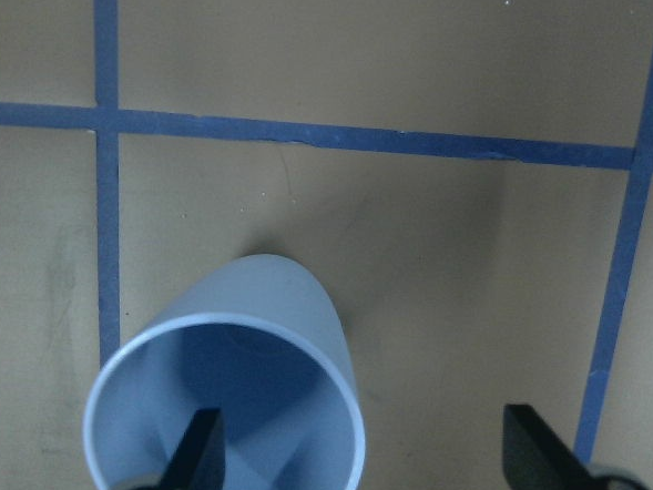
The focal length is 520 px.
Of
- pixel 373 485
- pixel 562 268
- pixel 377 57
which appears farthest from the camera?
pixel 373 485

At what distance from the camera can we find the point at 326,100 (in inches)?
8.54

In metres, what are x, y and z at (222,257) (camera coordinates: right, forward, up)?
(-0.048, 0.234, -0.006)

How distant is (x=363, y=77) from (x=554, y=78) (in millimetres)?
80

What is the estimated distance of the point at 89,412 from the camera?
13.8 cm

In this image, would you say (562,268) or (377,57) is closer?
(377,57)

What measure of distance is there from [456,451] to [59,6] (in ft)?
0.89

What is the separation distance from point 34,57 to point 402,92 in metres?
0.15

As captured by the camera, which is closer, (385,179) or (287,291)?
(287,291)

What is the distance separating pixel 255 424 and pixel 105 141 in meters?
0.14

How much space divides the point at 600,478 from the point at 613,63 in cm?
17.3

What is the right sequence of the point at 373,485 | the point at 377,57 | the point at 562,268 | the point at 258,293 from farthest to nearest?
the point at 373,485 → the point at 562,268 → the point at 377,57 → the point at 258,293

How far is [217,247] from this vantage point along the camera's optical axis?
23.3cm

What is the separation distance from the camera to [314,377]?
223 mm

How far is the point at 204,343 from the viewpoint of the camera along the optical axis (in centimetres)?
22.7

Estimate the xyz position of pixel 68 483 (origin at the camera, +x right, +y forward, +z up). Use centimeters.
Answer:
(-13.3, 26.5, -12.3)

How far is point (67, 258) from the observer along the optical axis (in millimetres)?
235

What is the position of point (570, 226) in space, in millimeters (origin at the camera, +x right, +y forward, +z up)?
(108, 230, 8)

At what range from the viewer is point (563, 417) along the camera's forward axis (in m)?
0.25

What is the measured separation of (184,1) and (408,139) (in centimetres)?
10.8

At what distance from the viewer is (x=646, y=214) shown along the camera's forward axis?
0.23 metres

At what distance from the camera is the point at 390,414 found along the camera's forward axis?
0.25m

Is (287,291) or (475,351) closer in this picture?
(287,291)
